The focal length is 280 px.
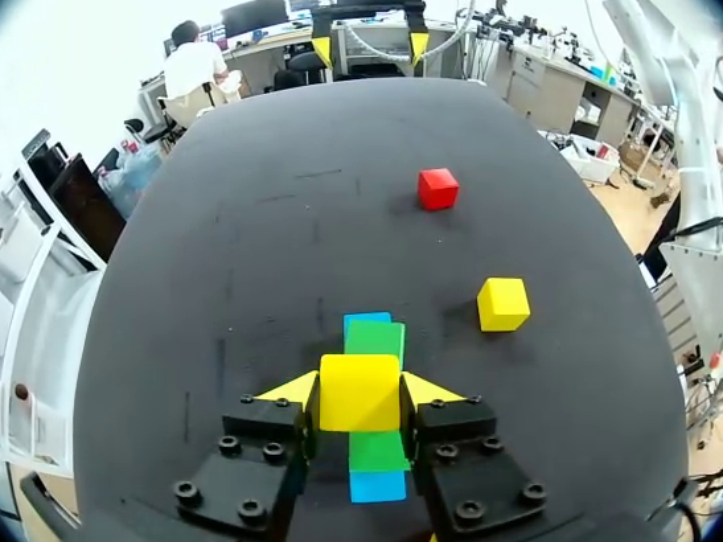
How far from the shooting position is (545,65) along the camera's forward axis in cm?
105.4

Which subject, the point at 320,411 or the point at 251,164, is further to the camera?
the point at 251,164

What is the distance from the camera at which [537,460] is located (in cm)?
13.5

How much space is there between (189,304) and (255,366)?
0.314 ft

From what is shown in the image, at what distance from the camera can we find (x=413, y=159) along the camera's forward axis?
0.324 metres

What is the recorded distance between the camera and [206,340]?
0.666 feet

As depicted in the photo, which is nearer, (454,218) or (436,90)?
(454,218)

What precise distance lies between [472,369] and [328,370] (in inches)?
4.93

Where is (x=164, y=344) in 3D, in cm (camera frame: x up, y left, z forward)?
(-6.7, 17.8, 20.0)

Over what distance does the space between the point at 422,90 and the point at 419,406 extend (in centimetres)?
57.1

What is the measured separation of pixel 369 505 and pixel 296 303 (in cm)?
16.3

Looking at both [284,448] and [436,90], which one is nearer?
[284,448]

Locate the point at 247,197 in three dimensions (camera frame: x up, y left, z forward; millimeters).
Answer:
(86, 134, 301)

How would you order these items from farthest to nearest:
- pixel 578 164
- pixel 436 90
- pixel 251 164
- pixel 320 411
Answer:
pixel 578 164 → pixel 436 90 → pixel 251 164 → pixel 320 411

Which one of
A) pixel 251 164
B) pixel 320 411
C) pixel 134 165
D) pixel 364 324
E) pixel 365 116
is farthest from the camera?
pixel 134 165

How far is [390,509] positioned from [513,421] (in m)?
0.104

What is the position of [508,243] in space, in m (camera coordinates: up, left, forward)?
(0.026, -0.143, 0.245)

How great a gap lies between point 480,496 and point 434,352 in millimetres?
152

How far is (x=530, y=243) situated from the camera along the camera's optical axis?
0.244m

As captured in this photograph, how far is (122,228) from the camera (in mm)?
1308

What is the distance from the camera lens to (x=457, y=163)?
0.319 meters

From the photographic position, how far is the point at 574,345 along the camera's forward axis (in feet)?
0.594

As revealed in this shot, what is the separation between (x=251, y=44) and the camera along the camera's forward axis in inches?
59.89
